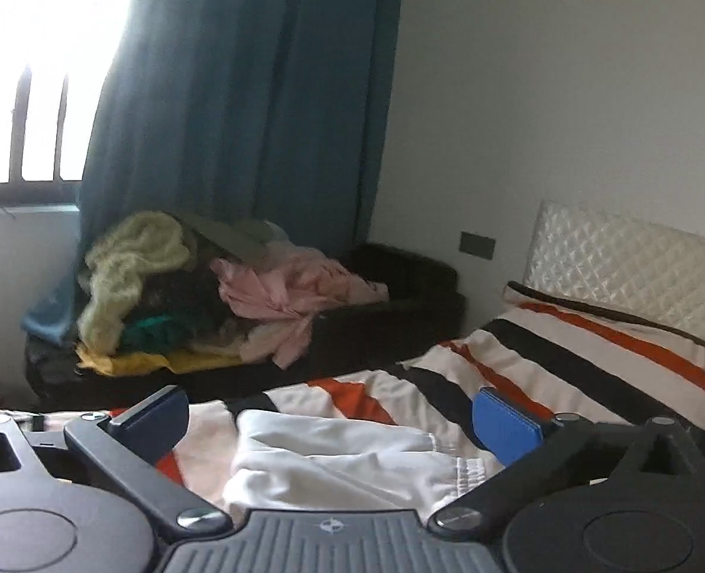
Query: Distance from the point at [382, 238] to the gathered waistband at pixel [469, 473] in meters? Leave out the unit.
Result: 1.74
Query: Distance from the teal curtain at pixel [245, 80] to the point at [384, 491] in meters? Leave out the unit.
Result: 1.70
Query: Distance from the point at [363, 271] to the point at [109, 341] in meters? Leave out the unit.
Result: 1.25
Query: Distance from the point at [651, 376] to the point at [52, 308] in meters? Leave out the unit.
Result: 1.86
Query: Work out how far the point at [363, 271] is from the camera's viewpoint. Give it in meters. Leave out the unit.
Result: 2.13
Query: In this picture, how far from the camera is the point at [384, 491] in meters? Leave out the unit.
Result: 0.55
